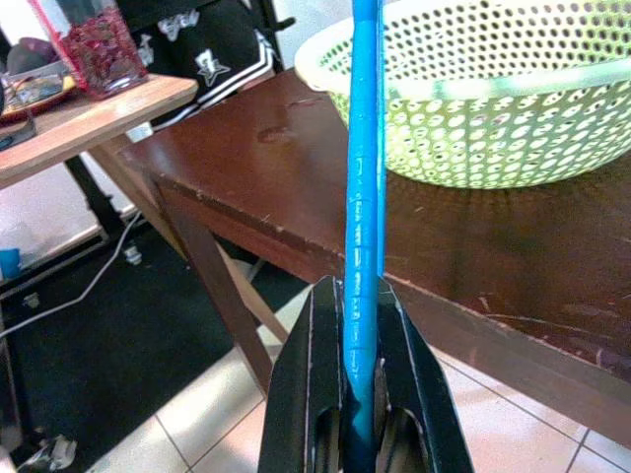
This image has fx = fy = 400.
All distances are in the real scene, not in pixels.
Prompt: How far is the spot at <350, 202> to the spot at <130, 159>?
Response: 491 millimeters.

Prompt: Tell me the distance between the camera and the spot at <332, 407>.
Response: 65 millimeters.

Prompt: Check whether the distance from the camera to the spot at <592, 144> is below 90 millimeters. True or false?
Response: False.

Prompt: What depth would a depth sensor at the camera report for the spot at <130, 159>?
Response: 506 millimeters.

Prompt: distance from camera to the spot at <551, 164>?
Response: 241 millimeters.

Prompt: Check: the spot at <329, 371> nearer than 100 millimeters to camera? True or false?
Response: True.

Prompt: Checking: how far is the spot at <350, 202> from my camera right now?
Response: 90 millimeters.

